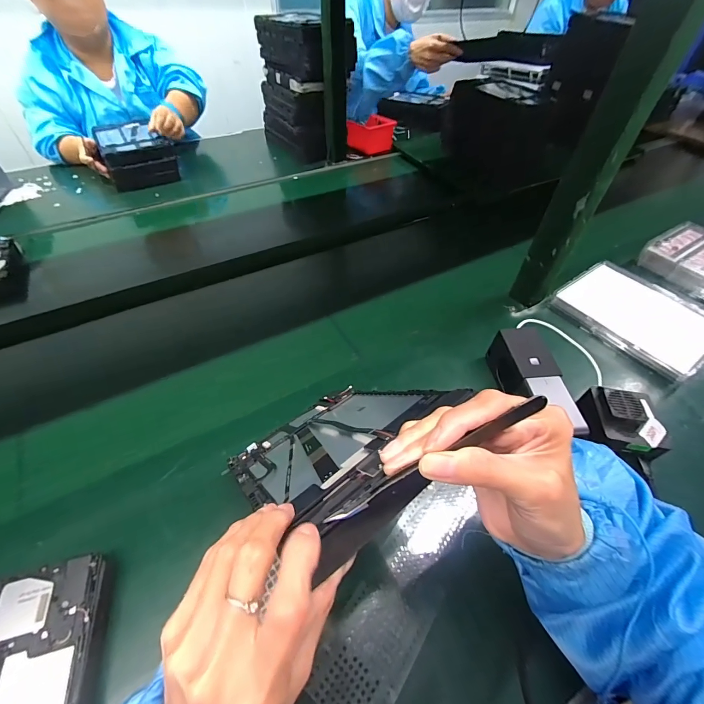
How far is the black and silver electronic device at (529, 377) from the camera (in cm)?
44.2
